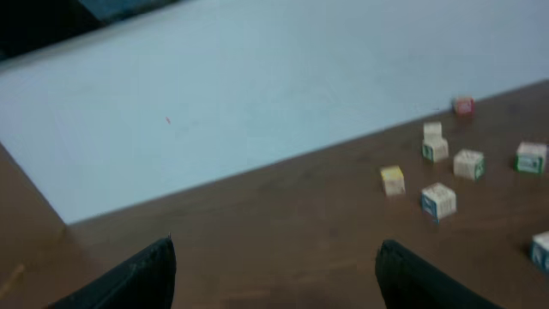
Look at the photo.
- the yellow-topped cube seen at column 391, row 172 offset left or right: right 183 mm
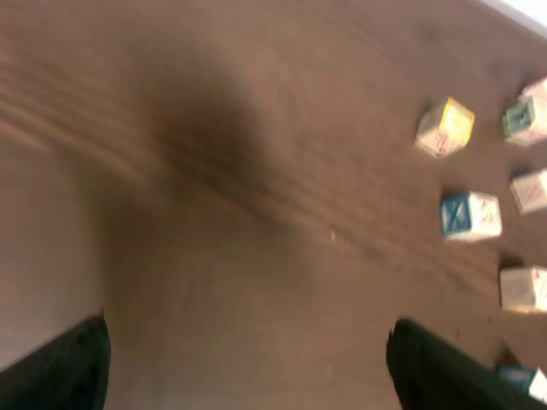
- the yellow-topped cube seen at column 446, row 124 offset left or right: right 160 mm
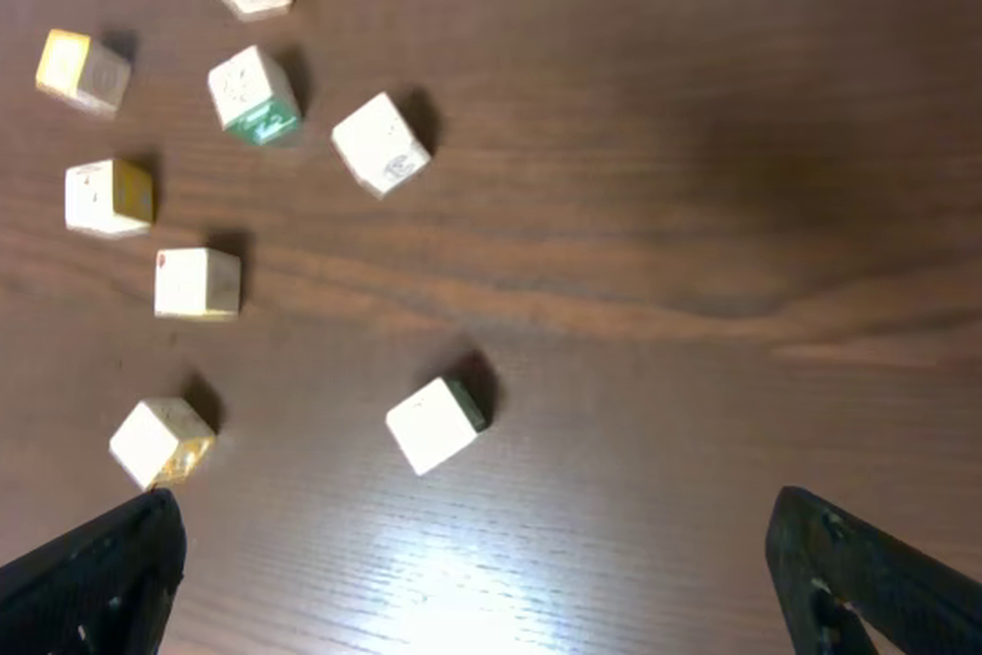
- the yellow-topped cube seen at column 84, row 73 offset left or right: left 209 mm
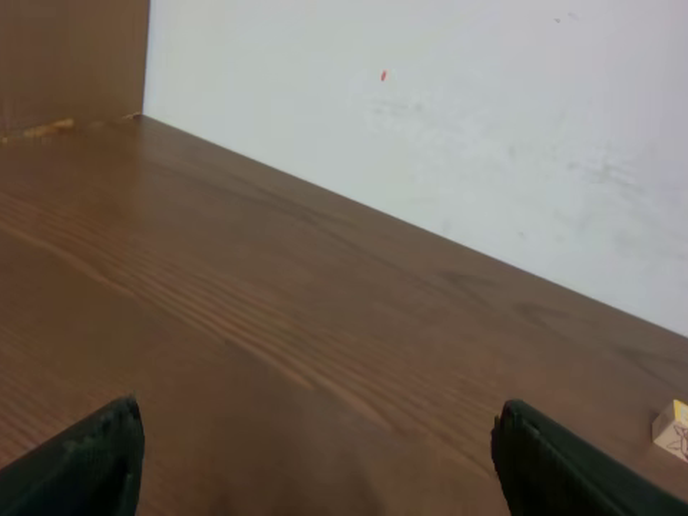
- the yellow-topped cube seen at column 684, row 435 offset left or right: right 285 mm
